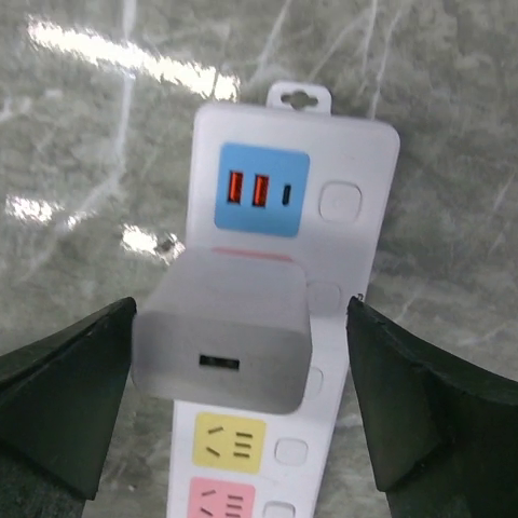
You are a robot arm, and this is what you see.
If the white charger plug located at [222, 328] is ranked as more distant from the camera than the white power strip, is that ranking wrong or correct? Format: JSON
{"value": "wrong"}

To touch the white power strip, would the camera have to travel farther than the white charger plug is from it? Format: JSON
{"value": "yes"}

